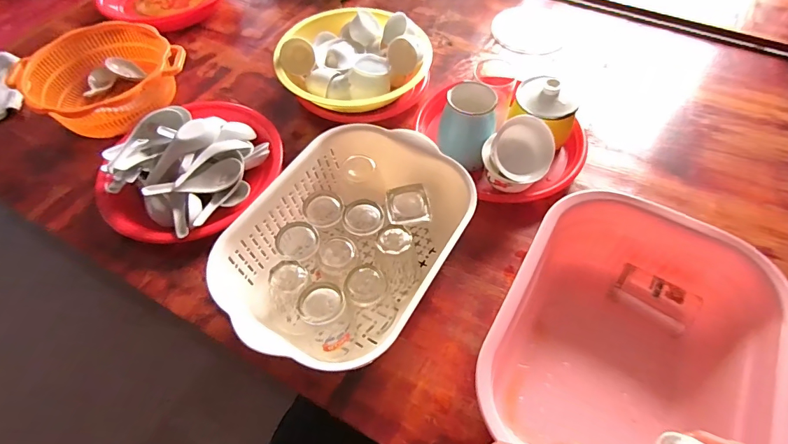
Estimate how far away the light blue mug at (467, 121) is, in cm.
57.1
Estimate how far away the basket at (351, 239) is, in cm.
49.8
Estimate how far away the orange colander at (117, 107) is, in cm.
68.8
